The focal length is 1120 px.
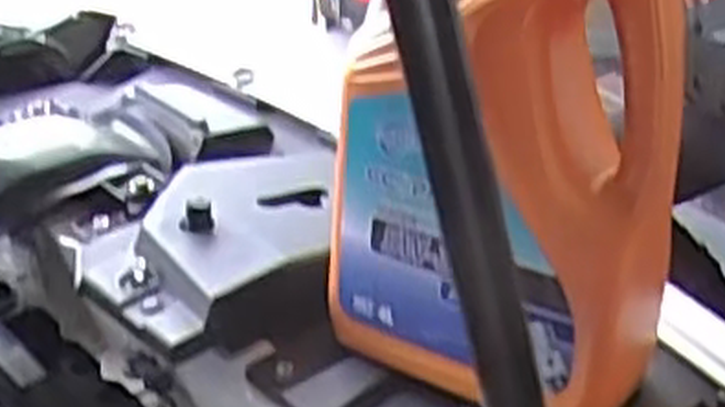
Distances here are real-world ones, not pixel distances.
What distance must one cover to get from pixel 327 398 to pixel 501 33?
0.251 metres

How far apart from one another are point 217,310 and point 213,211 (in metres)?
0.094

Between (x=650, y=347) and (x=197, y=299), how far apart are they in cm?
29.1

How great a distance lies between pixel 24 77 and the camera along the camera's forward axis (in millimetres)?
1101

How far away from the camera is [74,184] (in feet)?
2.969

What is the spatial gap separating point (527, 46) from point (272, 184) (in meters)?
0.294

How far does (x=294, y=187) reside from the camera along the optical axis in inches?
33.56

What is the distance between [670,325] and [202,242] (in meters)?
0.316

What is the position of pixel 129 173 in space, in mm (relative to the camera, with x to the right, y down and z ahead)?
(-182, -25, 906)

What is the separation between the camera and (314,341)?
2.513 ft

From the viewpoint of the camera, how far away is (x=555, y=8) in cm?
59.5

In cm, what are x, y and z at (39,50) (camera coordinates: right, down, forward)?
(-30.3, -14.6, 109.0)

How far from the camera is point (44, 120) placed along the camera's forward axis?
950 mm

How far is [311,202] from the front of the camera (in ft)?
2.746

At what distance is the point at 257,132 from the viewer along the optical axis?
0.983 meters

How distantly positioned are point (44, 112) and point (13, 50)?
0.493 ft

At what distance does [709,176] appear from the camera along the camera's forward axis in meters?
1.839

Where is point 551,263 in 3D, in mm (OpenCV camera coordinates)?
(106, 33, 619)

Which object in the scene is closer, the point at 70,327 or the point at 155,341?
the point at 155,341
